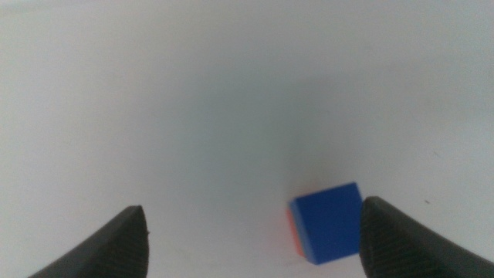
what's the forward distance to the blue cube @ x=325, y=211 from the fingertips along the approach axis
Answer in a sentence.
The along-axis distance from the fingertips to the blue cube @ x=325, y=211 works out to 15.5 cm.
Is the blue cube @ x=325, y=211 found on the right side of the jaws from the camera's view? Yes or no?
Yes.
